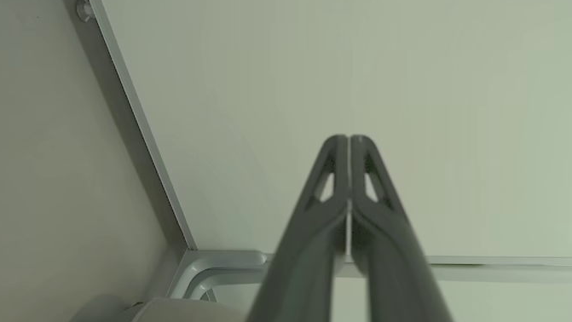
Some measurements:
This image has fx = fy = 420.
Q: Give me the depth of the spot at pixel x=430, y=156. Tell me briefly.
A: Close to 71.0cm.
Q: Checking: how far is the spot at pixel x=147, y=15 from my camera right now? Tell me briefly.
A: It's about 65.4cm away.
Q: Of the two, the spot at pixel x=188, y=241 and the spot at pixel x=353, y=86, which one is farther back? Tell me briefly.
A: The spot at pixel x=188, y=241 is the more distant one.
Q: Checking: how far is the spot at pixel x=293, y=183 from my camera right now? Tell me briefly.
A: Its depth is about 81.1cm.
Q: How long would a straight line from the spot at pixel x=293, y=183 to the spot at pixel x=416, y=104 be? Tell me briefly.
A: Roughly 28.6cm.
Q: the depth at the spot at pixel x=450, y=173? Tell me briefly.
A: Around 72.4cm.
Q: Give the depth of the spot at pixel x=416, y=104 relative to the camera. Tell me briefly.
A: Maybe 65.2cm.
